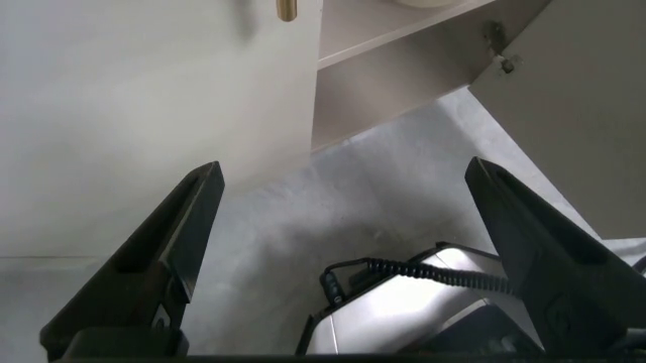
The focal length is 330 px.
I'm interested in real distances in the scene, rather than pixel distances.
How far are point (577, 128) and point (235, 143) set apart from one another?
52.9 cm

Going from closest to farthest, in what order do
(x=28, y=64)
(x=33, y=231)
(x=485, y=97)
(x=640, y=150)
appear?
(x=28, y=64)
(x=33, y=231)
(x=640, y=150)
(x=485, y=97)

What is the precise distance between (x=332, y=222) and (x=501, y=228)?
61.5 cm

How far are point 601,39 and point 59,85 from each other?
0.583 m

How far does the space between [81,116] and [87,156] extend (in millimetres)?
58

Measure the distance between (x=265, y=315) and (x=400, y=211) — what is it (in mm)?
361

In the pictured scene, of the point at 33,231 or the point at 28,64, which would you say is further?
the point at 33,231

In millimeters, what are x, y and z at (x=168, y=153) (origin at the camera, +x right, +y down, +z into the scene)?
(-153, -32, 325)

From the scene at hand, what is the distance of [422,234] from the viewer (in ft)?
2.395

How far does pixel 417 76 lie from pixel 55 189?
0.607 metres

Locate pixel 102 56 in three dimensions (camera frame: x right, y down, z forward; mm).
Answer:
(-123, -72, 182)

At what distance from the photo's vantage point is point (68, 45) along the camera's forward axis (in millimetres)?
166

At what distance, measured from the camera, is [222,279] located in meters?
0.673

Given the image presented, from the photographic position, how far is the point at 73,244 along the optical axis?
42.0 cm

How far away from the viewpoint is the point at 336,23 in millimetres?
354

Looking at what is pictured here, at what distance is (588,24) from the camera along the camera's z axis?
0.428 meters

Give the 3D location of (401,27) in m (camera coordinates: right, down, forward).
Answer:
(0.087, -0.175, 0.361)

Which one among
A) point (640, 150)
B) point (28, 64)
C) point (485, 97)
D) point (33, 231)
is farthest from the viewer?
point (485, 97)

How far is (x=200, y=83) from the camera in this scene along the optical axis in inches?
9.81

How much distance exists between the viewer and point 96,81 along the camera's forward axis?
0.194m

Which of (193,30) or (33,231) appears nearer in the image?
(193,30)

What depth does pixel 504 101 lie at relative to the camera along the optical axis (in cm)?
61.4

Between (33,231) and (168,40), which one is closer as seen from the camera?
(168,40)
